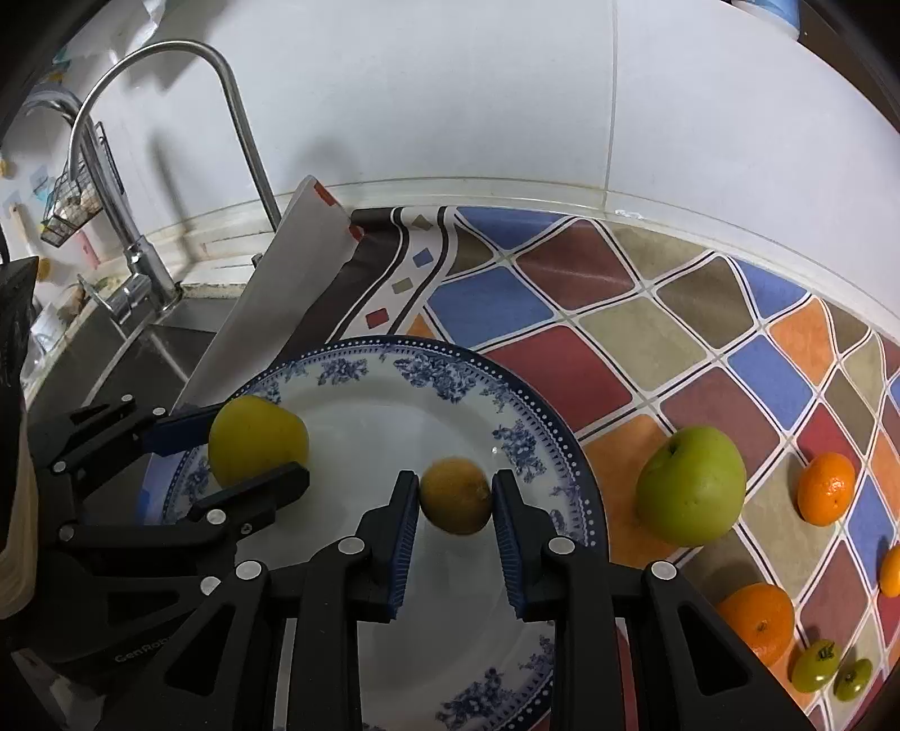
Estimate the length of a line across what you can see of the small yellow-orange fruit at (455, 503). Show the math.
True size ≈ 2.6 cm
Opposite edges: (455, 457), (455, 535)
Size in pixels = 535 − 457 = 78 px
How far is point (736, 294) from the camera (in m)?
0.191
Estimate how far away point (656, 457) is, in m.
0.120
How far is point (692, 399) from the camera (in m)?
0.165
